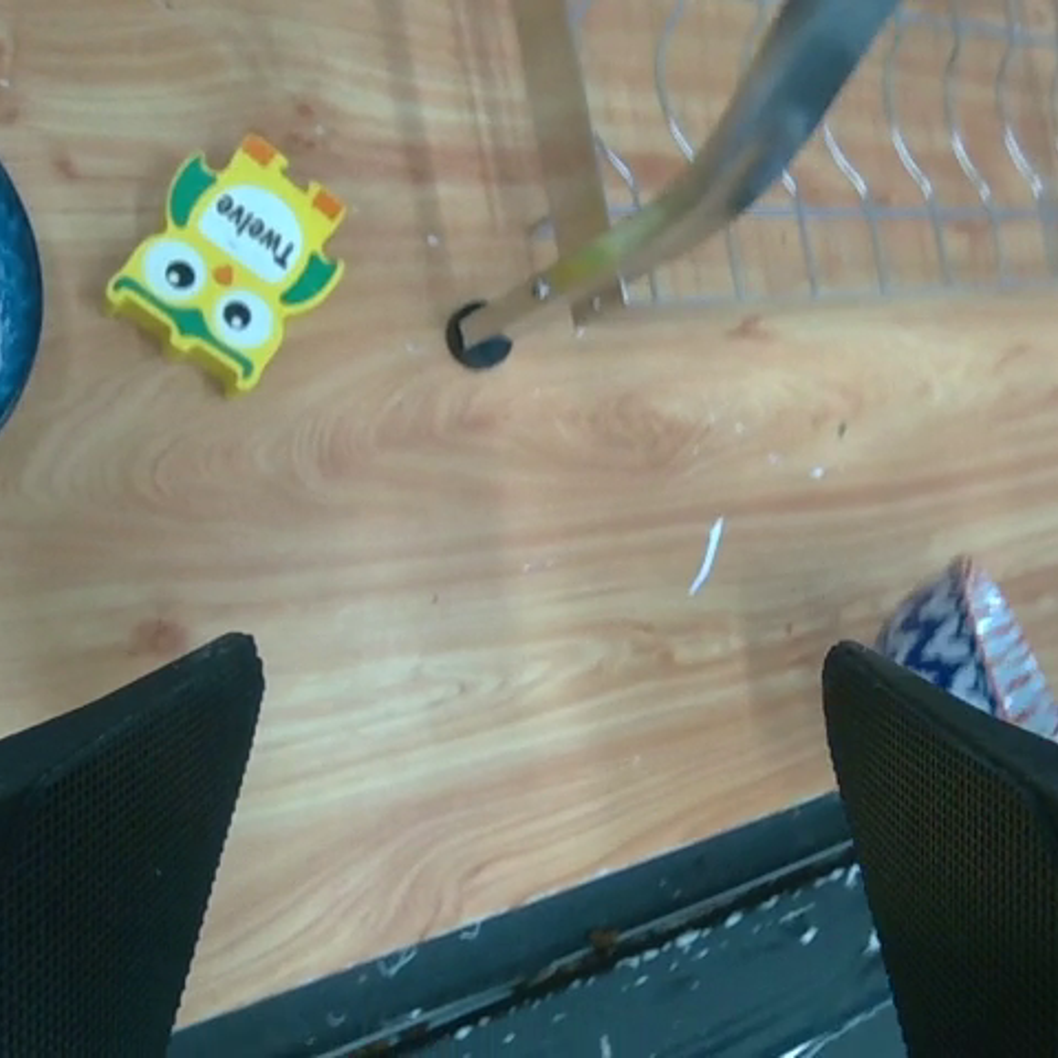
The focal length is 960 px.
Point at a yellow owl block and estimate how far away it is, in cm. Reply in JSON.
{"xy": [230, 274], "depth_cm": 28.0}
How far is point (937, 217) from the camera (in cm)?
46.3
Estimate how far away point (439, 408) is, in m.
0.33
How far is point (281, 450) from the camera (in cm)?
30.3
